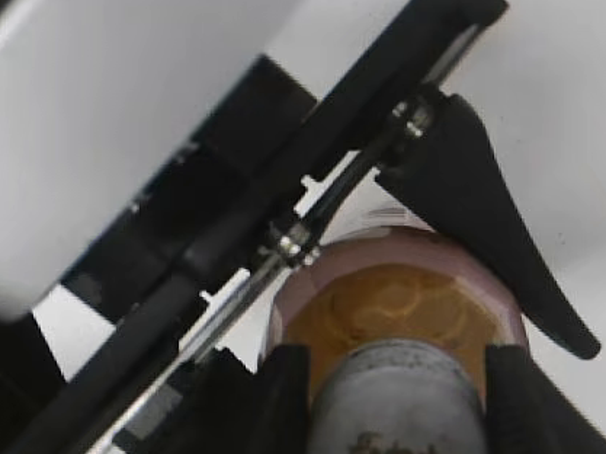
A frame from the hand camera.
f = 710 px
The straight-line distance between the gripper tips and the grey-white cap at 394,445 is 15 mm.
